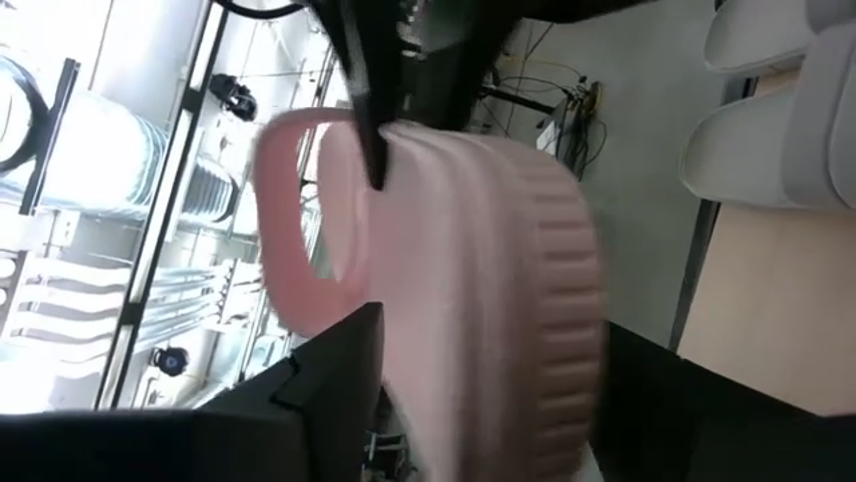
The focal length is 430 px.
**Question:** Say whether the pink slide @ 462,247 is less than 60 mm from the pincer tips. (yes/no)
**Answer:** Yes.

